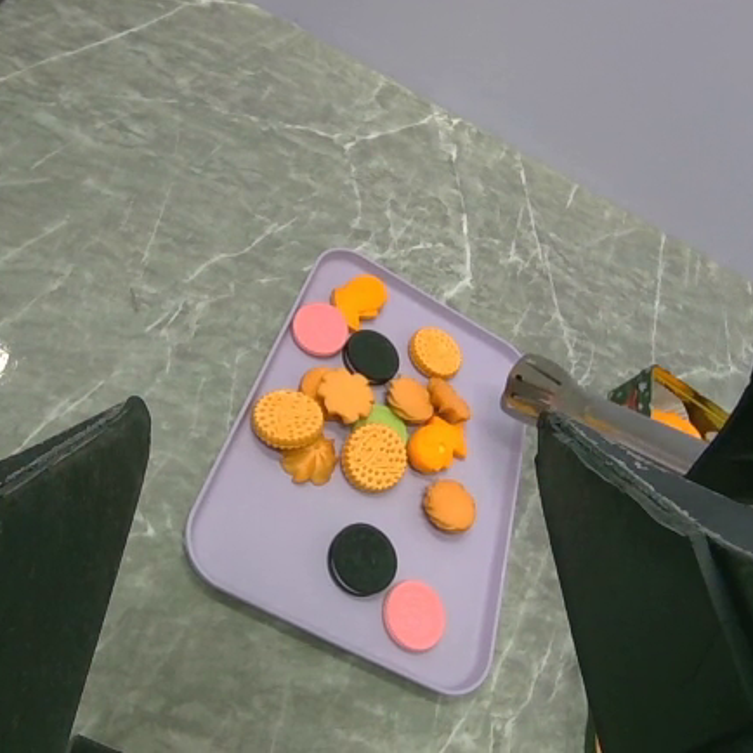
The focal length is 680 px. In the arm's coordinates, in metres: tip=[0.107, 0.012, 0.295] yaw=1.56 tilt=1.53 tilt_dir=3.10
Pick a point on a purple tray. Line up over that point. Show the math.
Purple tray: at (259, 531)
Going straight down, the gripper lands at: (101, 660)
Offset right in the picture: about 0.078 m
Offset up in the picture: about 0.084 m
Picture right, in the arm's axes = (cos(yaw), sin(yaw)) = (cos(1.56), sin(1.56)) = (0.011, 1.000)
Picture up, in the arm's axes = (-sin(yaw), cos(yaw)) = (-1.000, 0.011)
Move = offset right * picture right + offset up * picture up = 0.078 * (0.011, 1.000) + 0.084 * (-1.000, 0.011) = (-0.083, 0.079) m
Target = tip + move = (0.107, 0.012) + (-0.083, 0.079) = (0.024, 0.091) m
Distance to move = sqrt((-0.083)^2 + 0.079^2) = 0.115 m
Lined up already (within 0.02 m)? 0.115 >= 0.02, so no
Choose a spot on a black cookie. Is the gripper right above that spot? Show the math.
Black cookie: at (360, 554)
Going straight down, the gripper lands at: (101, 660)
Offset right in the picture: about 0.143 m
Offset up in the picture: about 0.076 m
Picture right, in the arm's axes = (cos(yaw), sin(yaw)) = (cos(1.56), sin(1.56)) = (0.011, 1.000)
Picture up, in the arm's axes = (-sin(yaw), cos(yaw)) = (-1.000, 0.011)
Move = offset right * picture right + offset up * picture up = 0.143 * (0.011, 1.000) + 0.076 * (-1.000, 0.011) = (-0.074, 0.144) m
Target = tip + move = (0.107, 0.012) + (-0.074, 0.144) = (0.033, 0.156) m
Distance to move = sqrt((-0.074)^2 + 0.144^2) = 0.162 m
Lined up (within 0.02 m)? 0.162 >= 0.02, so no
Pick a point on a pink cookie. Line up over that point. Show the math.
Pink cookie: at (321, 332)
Going straight down, the gripper lands at: (101, 660)
Offset right in the picture: about 0.107 m
Offset up in the picture: about 0.244 m
Picture right, in the arm's axes = (cos(yaw), sin(yaw)) = (cos(1.56), sin(1.56)) = (0.011, 1.000)
Picture up, in the arm's axes = (-sin(yaw), cos(yaw)) = (-1.000, 0.011)
Move = offset right * picture right + offset up * picture up = 0.107 * (0.011, 1.000) + 0.244 * (-1.000, 0.011) = (-0.243, 0.110) m
Target = tip + move = (0.107, 0.012) + (-0.243, 0.110) = (-0.136, 0.122) m
Distance to move = sqrt((-0.243)^2 + 0.110^2) = 0.267 m
Lined up already (within 0.02 m)? 0.267 >= 0.02, so no
